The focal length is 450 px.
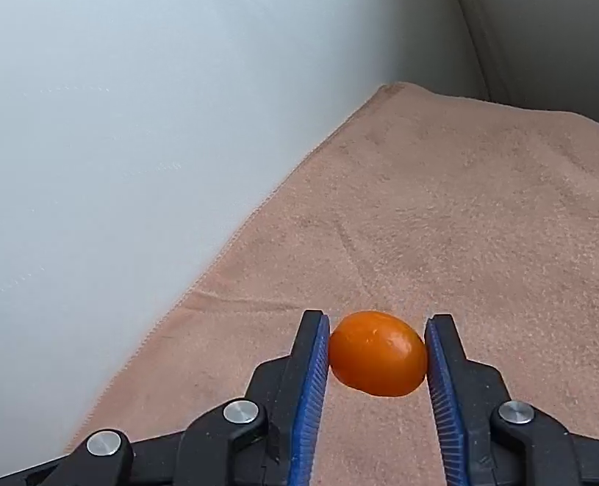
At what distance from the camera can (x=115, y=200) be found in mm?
277

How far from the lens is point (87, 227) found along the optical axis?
27.0cm

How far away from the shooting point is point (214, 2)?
0.268 metres

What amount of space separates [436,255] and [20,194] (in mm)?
252

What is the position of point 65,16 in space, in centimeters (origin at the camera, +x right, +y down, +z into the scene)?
(-14.2, -12.6, 21.4)

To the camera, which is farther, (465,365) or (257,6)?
(257,6)

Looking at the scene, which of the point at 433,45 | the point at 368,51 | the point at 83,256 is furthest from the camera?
the point at 433,45

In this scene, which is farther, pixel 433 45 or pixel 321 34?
pixel 433 45

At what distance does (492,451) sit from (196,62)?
0.920ft

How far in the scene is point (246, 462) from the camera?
0.244ft

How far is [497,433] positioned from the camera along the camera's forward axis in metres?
0.072

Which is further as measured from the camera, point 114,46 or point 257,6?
point 257,6

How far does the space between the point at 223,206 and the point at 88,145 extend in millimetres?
113

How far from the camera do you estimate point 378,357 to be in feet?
0.393

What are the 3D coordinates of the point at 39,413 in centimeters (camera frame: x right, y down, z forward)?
(-19.7, 12.7, 28.0)

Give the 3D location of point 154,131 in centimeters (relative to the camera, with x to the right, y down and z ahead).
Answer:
(-9.6, -7.0, 27.8)

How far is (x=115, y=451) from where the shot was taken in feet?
0.232

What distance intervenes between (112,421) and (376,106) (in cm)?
33.0

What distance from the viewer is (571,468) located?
0.058 m

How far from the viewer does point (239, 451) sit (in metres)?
0.077

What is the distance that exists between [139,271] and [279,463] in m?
0.256

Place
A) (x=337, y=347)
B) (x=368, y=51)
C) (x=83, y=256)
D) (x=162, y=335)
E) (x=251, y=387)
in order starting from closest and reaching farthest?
(x=251, y=387) < (x=337, y=347) < (x=83, y=256) < (x=162, y=335) < (x=368, y=51)

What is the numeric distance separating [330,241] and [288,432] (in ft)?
0.752
